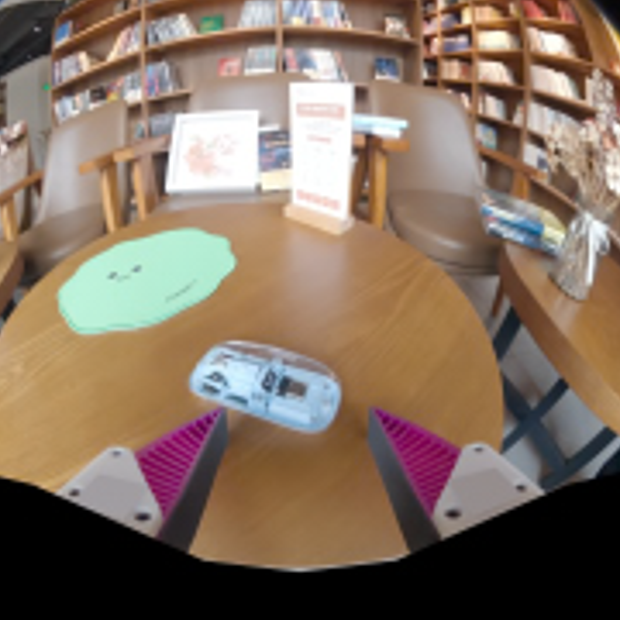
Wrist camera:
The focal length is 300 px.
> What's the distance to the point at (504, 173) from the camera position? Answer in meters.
Approximately 2.131 m
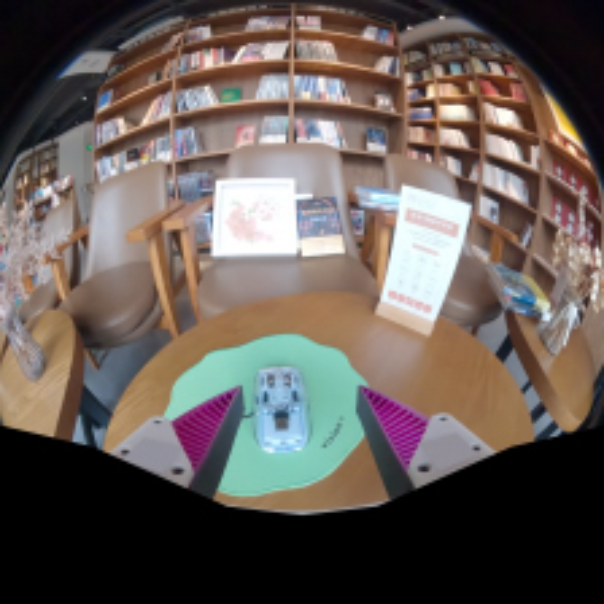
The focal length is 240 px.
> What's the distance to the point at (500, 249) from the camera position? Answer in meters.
Approximately 0.785 m
